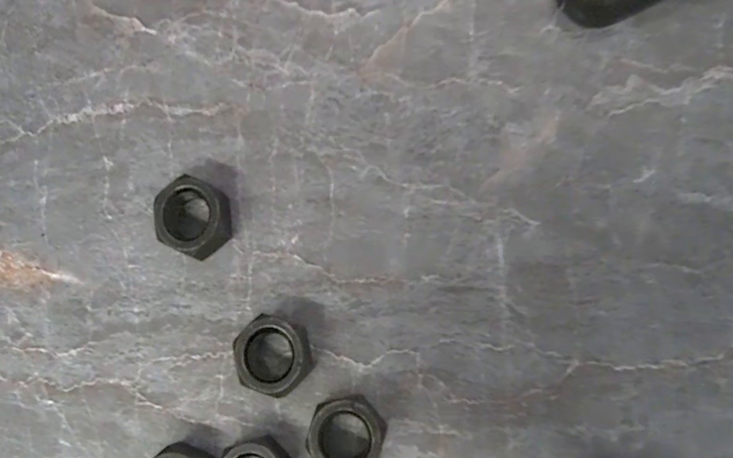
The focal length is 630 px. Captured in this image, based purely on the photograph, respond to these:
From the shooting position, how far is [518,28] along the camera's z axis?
195mm

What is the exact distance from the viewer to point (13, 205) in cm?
19.4

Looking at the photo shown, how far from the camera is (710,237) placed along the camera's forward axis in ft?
0.593

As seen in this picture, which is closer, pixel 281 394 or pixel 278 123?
pixel 281 394

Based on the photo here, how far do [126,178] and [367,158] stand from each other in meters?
0.075

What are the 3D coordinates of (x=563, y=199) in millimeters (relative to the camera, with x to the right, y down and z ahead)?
(53, -6, 185)

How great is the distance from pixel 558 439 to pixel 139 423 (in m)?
0.123

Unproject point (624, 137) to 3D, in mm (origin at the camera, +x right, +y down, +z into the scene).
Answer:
(69, -21, 187)

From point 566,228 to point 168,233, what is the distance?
4.42 inches

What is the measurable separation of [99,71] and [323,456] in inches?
5.22

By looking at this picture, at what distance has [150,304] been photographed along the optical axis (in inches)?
7.34

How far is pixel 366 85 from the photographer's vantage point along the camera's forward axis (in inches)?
7.67

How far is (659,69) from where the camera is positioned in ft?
0.624

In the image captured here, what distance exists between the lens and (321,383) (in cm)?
17.9

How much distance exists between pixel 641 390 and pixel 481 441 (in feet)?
0.144

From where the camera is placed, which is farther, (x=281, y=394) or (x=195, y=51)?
(x=195, y=51)

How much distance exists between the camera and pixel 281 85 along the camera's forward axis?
19.7 centimetres

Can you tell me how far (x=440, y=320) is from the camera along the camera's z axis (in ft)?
0.593

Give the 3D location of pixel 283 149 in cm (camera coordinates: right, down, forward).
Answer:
(-2.6, -2.1, 19.3)

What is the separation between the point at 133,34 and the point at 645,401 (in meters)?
0.182

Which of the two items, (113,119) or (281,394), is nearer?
(281,394)
